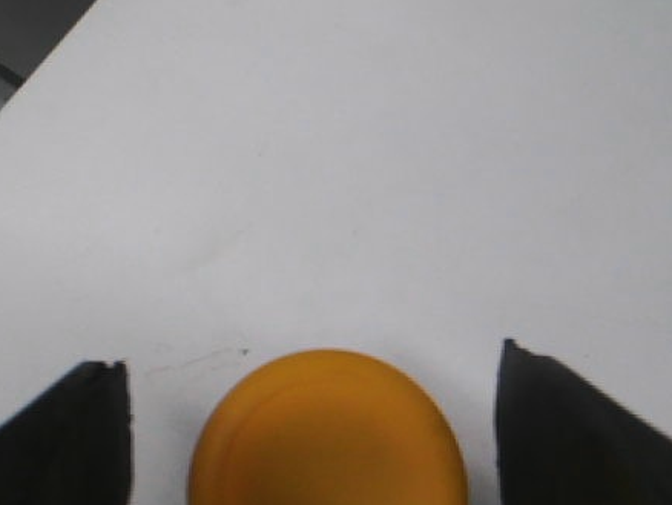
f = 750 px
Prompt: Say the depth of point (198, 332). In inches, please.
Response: 7.3 inches.

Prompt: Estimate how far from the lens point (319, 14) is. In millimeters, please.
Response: 213 millimeters.

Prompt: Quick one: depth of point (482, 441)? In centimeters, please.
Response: 18.2 centimeters.

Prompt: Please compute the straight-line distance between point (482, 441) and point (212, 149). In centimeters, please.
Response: 10.0 centimeters.

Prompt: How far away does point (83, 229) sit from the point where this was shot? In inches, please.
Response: 7.5 inches.

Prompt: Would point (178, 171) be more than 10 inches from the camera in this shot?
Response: No.

